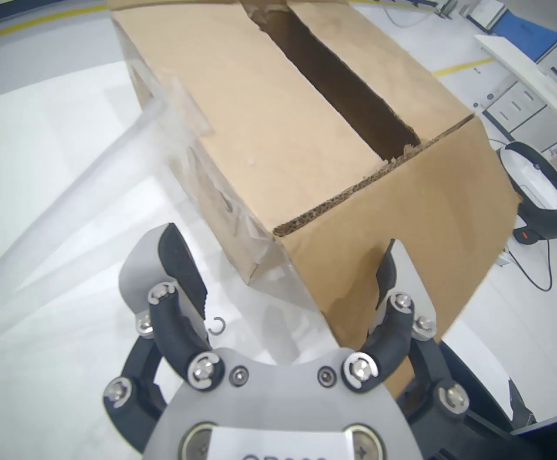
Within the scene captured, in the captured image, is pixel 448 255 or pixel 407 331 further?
pixel 448 255

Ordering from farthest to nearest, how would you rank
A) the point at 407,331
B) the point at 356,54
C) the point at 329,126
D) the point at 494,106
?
the point at 494,106 → the point at 356,54 → the point at 329,126 → the point at 407,331

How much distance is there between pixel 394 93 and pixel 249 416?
0.902 ft

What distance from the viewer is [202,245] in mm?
257

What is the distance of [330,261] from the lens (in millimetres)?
118

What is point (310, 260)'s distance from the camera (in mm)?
113

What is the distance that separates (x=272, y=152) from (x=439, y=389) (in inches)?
5.34

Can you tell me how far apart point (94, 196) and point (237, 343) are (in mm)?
247

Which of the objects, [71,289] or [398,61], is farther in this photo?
[398,61]

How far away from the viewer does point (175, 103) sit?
125 millimetres

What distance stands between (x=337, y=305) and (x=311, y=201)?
63 mm

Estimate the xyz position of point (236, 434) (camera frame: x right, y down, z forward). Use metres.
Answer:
(-0.011, 0.048, 0.046)

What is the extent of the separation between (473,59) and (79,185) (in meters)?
4.95

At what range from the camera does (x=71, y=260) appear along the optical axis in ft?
0.70

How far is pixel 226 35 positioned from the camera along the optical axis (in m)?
0.17

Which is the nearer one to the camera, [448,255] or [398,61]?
[448,255]

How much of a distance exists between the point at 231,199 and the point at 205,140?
0.126 feet

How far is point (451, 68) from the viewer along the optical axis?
242.5 cm

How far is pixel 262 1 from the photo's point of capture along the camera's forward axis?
0.21 meters

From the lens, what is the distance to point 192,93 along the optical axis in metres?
0.13

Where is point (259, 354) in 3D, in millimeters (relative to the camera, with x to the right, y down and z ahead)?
(-27, 138, 227)

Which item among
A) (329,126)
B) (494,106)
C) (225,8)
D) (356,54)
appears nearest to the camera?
(329,126)

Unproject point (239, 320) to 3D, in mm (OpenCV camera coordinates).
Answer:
(-50, 103, 236)
